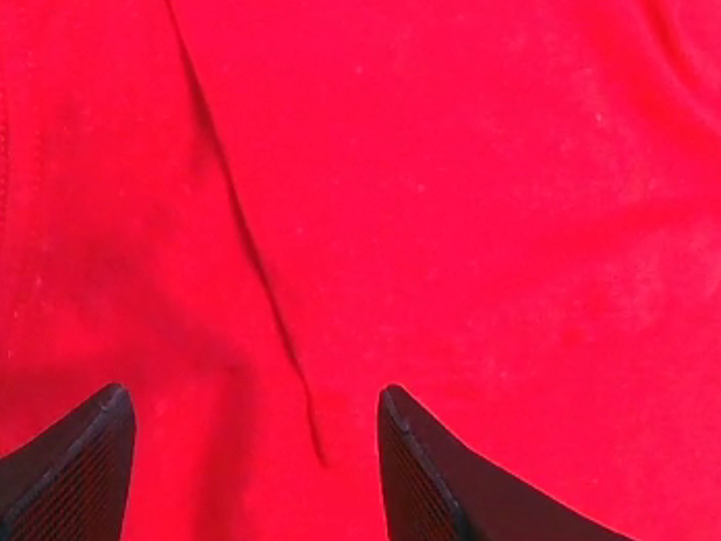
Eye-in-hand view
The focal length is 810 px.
<question>Which is closer to the camera if you compare point (x=75, y=81) and point (x=548, y=139)?</question>
<answer>point (x=75, y=81)</answer>
<question>farther from camera: point (x=653, y=506) or point (x=477, y=226)?</question>
<answer>point (x=653, y=506)</answer>
<question>Which is farther away in this picture, point (x=711, y=328) or point (x=1, y=309)?</question>
<answer>point (x=711, y=328)</answer>
<question>Range to point (x=496, y=123)?</question>
<answer>9.4 inches</answer>
<question>how far away is point (x=548, y=139) from point (x=496, y=123)</question>
<answer>0.7 inches</answer>
